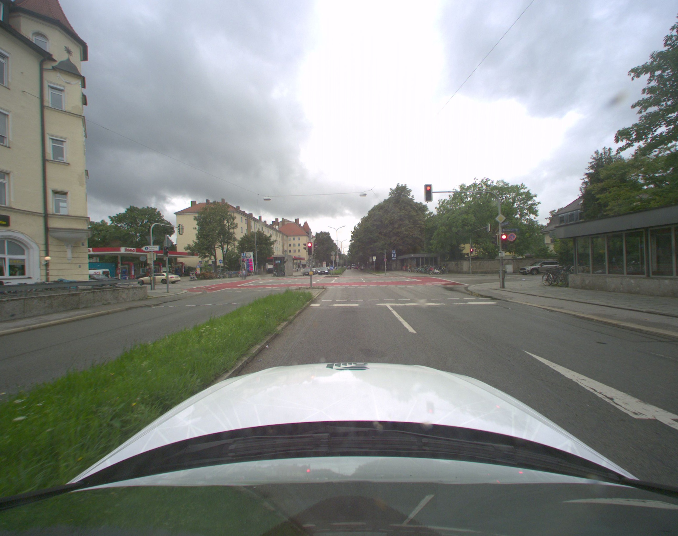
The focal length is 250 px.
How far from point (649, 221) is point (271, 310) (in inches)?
501

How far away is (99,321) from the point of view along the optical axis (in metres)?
8.47

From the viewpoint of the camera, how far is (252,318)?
5.35 meters

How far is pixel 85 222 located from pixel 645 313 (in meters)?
28.7

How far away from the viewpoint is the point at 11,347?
5604 millimetres

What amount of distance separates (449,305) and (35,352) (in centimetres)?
1109

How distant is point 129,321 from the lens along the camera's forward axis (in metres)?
8.25

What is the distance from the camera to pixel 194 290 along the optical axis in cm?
1974

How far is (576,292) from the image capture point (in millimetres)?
10781

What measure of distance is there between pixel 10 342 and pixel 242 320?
6.05 m

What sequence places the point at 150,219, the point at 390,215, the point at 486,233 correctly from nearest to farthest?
the point at 486,233, the point at 390,215, the point at 150,219

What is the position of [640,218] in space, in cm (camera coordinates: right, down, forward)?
(1041, -166, 890)

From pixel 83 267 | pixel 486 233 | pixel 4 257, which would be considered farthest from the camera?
pixel 486 233

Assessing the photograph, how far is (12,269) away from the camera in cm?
1517

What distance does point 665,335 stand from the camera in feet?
16.9

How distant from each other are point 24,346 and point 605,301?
53.3 ft

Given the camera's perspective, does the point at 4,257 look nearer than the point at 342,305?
No

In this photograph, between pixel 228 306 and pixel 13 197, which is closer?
pixel 228 306

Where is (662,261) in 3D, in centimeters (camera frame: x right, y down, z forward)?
(1505, -25, 1197)

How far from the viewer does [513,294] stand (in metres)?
11.8

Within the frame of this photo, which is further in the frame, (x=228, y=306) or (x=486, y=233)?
(x=486, y=233)

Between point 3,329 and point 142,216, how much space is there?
71369mm

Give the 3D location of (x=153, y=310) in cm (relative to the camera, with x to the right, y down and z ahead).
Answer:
(-802, 181, 1071)
